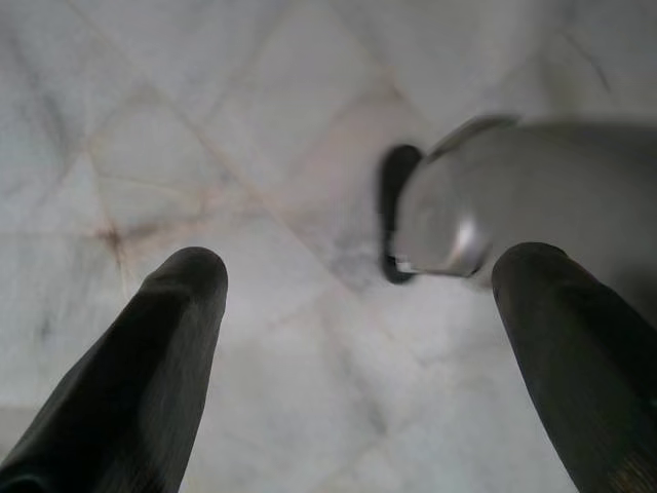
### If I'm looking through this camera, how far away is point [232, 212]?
Somewhere near 60.7 centimetres.

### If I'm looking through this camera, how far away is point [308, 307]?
Somewhere near 62.7 centimetres.

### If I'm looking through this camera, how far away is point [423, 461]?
Somewhere near 67.1 centimetres.

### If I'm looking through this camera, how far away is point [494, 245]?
Somewhere near 19.6 centimetres.

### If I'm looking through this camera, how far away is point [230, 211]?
Somewhere near 60.7 centimetres.

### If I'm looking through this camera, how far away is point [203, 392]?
Somewhere near 8.5 centimetres.

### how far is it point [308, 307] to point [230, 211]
18.4 centimetres

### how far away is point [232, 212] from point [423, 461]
About 50.4 centimetres, straight-line.

